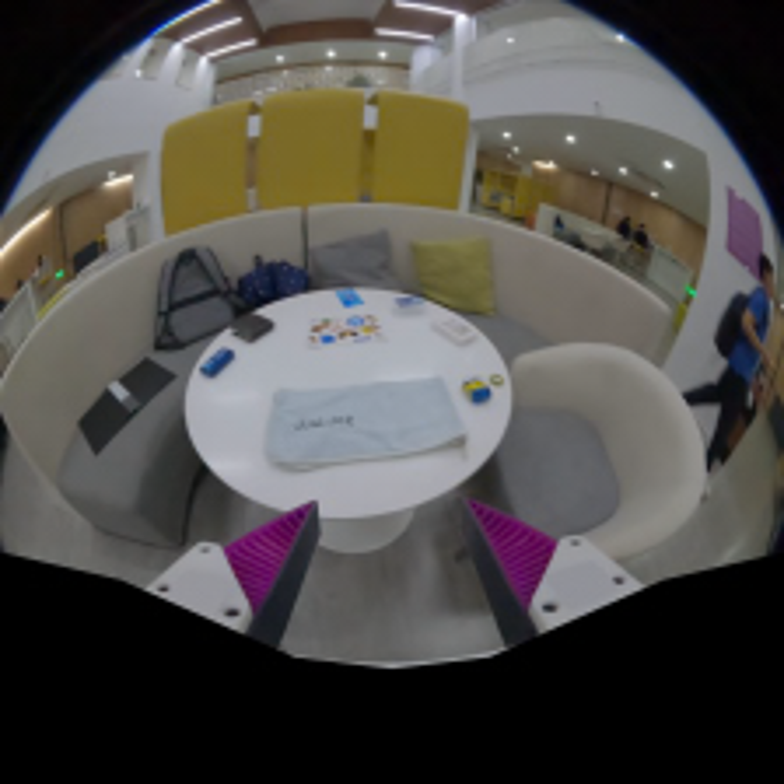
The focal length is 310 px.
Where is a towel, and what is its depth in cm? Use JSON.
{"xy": [365, 421], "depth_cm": 58.8}
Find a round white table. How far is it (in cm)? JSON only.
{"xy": [246, 439], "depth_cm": 54.5}
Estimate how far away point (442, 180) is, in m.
1.49
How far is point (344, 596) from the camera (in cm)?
89.8
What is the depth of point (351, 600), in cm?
89.0
